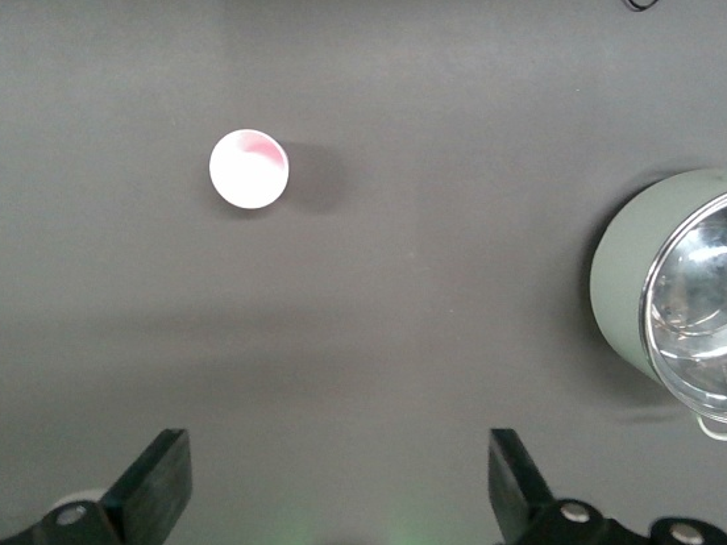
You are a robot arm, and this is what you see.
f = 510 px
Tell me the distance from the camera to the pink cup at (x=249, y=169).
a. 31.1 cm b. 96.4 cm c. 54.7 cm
c
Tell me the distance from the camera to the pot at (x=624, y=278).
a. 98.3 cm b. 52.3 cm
b
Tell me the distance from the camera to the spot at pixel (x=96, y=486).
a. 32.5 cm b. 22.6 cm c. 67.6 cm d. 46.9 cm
c
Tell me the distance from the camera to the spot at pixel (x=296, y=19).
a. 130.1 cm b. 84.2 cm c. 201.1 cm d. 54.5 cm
d
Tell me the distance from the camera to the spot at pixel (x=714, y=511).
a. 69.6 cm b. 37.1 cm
a
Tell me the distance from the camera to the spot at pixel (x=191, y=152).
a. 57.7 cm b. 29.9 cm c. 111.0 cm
a
